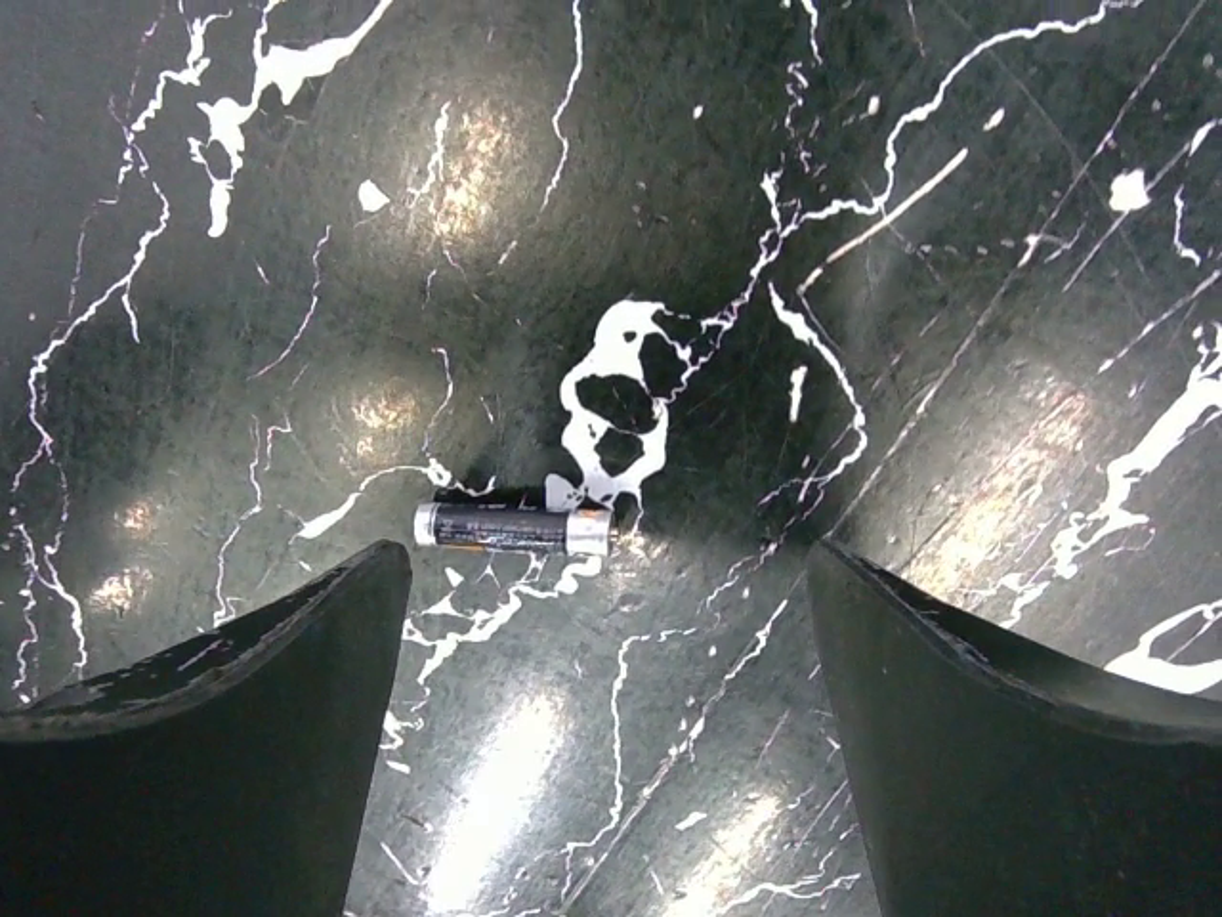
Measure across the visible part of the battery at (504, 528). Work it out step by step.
Real span: about 4.2 cm
Edge pixels: (414, 524), (611, 533)
Span in the image = sqrt((611 - 414)^2 + (533 - 524)^2) = 197 px
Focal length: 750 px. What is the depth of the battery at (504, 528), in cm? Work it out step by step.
Depth = focal length * real span / span in the image = 750 * 4.2 / 197 = 16.0 cm
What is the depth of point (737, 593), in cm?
16.4
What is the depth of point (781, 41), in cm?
12.6
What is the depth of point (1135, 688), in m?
0.078
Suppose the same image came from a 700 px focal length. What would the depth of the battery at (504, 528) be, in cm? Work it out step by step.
Depth = focal length * real span / span in the image = 700 * 4.2 / 197 = 14.9 cm
